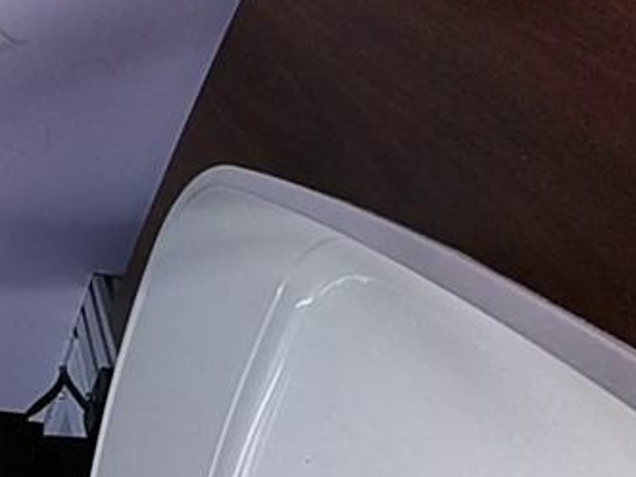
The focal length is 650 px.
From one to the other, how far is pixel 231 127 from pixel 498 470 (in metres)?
0.298

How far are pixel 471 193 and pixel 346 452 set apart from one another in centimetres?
12.3

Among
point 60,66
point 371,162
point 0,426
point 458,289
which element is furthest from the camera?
point 60,66

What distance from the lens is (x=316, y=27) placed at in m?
0.375

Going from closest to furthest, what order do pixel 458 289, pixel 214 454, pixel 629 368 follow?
pixel 629 368, pixel 458 289, pixel 214 454

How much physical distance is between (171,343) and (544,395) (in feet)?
0.599

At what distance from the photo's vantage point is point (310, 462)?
29.6 cm

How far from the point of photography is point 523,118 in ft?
0.788

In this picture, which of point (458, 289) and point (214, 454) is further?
point (214, 454)

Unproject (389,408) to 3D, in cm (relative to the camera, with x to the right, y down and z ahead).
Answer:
(3.0, 7.0, 26.3)

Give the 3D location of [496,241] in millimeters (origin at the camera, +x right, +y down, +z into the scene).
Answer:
(67, 0, 240)

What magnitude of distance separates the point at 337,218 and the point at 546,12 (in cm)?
13.2

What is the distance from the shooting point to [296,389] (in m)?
0.316

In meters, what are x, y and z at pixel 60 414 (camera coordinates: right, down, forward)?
(-0.267, 0.180, 0.624)

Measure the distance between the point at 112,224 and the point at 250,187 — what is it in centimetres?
39.7

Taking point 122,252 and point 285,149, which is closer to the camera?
point 285,149

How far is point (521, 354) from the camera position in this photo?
21.6 cm

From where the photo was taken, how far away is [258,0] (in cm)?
44.3

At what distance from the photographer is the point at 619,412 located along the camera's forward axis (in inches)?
7.11

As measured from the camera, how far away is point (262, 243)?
0.298m

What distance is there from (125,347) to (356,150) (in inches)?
5.86

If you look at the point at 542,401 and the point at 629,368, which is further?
the point at 542,401

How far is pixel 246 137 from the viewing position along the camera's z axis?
1.371 feet
